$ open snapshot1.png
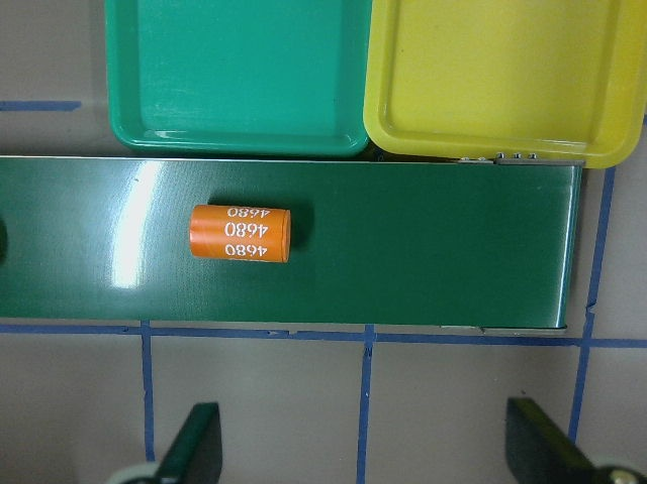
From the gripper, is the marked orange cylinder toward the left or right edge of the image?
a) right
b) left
b
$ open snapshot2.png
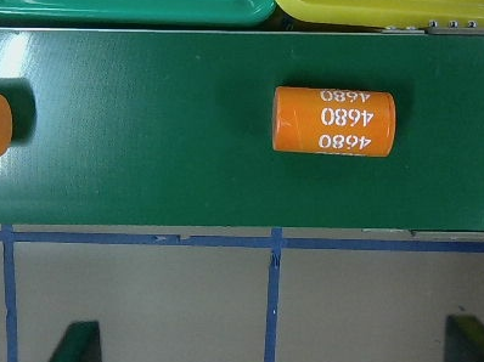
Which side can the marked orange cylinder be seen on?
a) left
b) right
b
